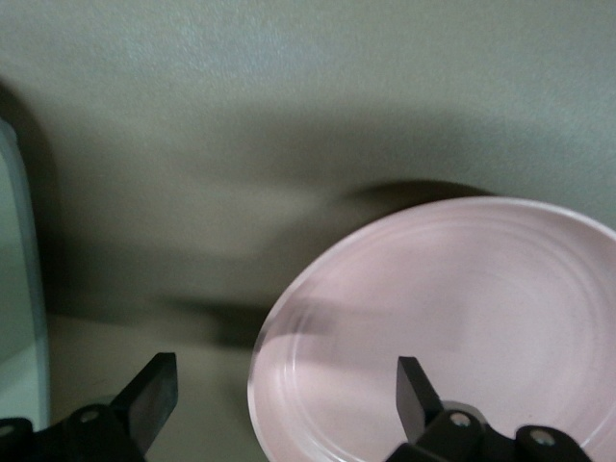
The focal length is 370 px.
The pink plate at column 463, row 326 is how far from the surface at column 177, row 438? (in cm)
Answer:
17.4 cm
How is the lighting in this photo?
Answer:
The lighting is rather dim, with soft dark shadows falling across the surface.
For this image, determine the depth of the pink plate at column 463, row 326. (in cm)
Answer:
18.8 cm
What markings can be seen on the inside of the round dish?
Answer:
It has faint curved rings that follow the shape of its rim.
The surface at column 110, row 381 nearer to the lens than the surface at column 20, row 200?
Answer:
No
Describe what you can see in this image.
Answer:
A round, pale pink plate sits on a plain grayish-beige surface and is cut off by the right and bottom edges. Part of a pale greenish object with a rounded corner shows at the left edge. Two black gripper fingers reach in from the bottom.
